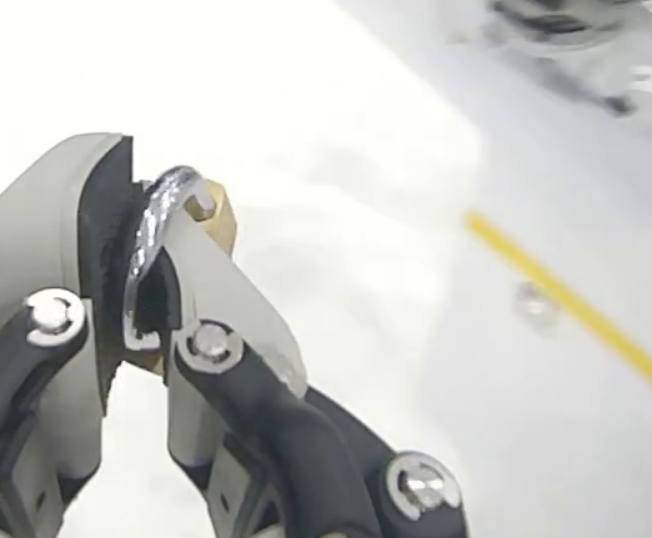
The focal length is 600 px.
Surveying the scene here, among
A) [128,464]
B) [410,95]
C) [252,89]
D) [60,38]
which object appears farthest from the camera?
[410,95]

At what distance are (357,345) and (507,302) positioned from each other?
5.110 ft

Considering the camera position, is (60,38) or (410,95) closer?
(60,38)

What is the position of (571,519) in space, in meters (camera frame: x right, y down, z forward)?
(0.553, 0.579, 1.652)

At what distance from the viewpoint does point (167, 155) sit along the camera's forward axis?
419 mm

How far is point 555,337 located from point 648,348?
47.0 centimetres

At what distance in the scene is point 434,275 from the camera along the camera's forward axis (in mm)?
550

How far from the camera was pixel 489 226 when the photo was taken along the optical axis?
2.079 meters

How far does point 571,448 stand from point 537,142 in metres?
1.295

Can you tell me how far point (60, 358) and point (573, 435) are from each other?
74.33 inches

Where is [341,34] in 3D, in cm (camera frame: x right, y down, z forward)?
(2.1, -25.4, 65.6)

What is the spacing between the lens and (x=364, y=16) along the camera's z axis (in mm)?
2397

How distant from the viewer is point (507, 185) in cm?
230.3

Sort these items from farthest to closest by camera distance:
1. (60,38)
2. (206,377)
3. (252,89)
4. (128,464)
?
(252,89)
(60,38)
(128,464)
(206,377)

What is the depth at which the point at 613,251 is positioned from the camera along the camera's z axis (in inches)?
98.16

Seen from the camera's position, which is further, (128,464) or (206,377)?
(128,464)

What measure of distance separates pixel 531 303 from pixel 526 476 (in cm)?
54.4

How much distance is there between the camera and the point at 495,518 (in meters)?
1.508

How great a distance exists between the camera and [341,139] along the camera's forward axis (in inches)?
22.19

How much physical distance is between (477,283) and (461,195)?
4.215 feet

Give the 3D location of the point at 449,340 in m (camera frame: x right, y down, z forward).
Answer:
(0.301, 0.176, 1.704)

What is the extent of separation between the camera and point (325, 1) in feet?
2.195

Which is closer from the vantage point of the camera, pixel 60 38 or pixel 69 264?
pixel 69 264
